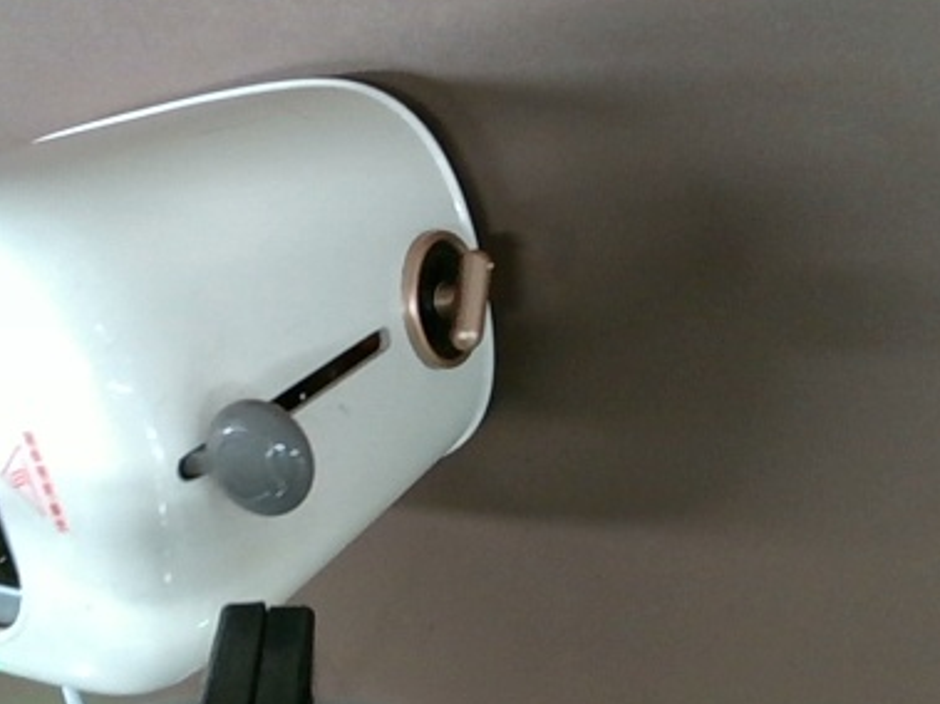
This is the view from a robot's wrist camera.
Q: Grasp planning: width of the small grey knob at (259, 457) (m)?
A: 0.024
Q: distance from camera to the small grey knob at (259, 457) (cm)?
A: 18.8
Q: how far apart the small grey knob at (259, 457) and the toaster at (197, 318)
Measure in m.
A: 0.035
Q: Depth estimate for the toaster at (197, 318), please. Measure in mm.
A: 204
